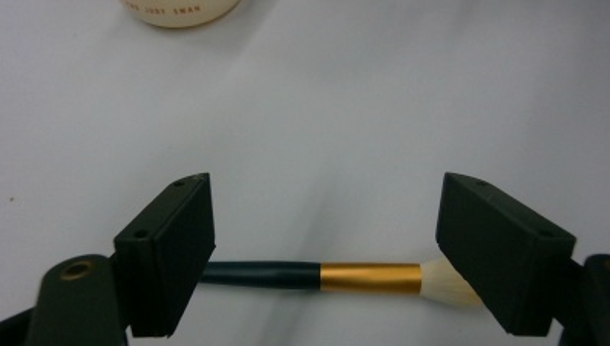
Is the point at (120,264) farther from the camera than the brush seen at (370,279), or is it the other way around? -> brush seen at (370,279)
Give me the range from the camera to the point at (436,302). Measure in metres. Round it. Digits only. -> 0.16
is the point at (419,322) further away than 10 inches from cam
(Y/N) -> N
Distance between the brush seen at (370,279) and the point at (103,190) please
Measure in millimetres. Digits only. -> 157
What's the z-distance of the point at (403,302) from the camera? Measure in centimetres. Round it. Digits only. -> 16
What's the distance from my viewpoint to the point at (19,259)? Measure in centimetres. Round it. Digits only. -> 18
